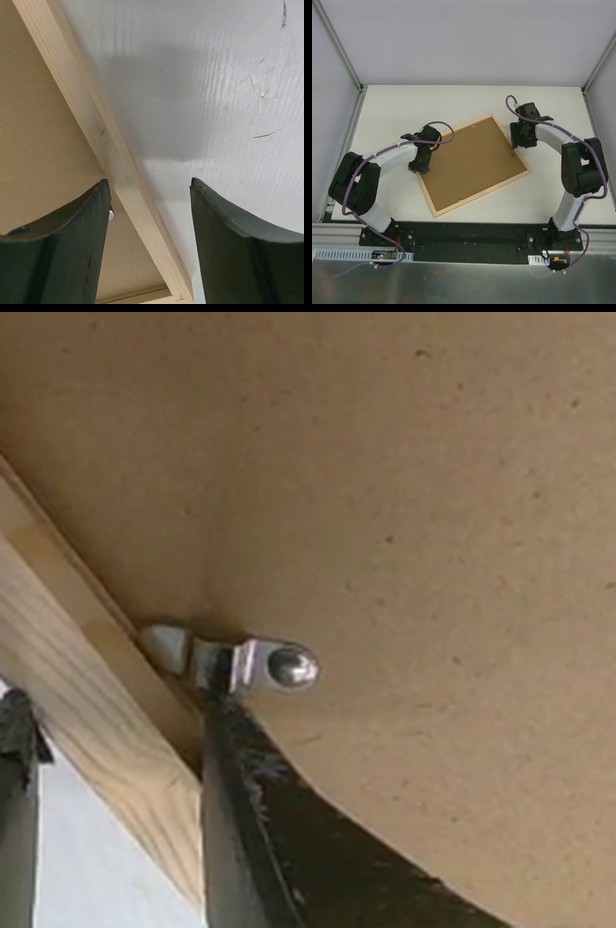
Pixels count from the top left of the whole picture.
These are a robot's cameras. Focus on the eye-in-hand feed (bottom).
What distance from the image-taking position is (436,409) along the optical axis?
5.23 inches

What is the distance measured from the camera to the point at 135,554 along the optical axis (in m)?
0.147

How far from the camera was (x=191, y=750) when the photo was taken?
0.151 m

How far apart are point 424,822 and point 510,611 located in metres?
0.039

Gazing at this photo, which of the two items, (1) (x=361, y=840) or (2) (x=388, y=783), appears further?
(2) (x=388, y=783)

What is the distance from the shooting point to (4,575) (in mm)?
133

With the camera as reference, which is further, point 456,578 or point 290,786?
point 456,578

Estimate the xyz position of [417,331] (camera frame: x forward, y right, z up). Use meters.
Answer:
(0.128, 0.012, 0.031)

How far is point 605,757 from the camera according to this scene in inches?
6.35

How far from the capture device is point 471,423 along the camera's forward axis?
134 millimetres

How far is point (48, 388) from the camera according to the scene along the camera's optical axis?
13.5 cm

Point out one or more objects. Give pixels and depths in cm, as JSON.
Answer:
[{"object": "small metal clip", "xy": [254, 661], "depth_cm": 15.3}]

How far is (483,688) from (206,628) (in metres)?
0.037

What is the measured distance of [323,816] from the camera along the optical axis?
0.100 m

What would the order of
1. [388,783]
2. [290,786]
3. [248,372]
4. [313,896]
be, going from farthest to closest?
1. [388,783]
2. [248,372]
3. [290,786]
4. [313,896]

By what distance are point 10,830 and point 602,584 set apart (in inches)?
3.11

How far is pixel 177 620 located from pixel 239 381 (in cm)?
3.5

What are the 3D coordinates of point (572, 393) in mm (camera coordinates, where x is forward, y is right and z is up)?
(130, 29, 25)
